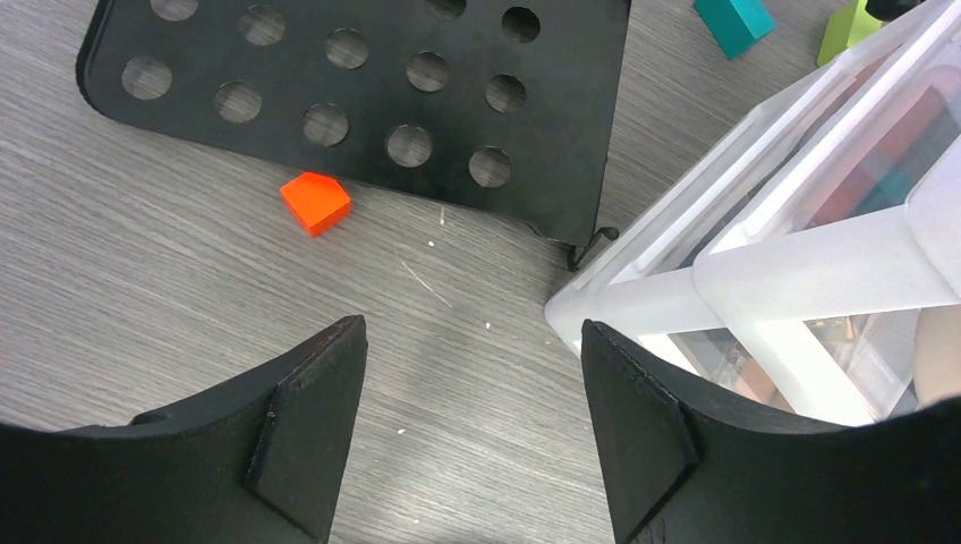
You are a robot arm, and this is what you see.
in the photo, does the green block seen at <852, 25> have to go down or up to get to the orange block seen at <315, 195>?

down

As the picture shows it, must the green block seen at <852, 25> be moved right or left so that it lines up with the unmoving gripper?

left

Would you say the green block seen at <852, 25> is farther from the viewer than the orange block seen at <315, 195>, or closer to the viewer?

farther

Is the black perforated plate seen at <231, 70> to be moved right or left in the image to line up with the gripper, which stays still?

right

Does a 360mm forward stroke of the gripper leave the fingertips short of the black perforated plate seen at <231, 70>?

no

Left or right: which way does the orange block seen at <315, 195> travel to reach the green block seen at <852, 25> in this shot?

right

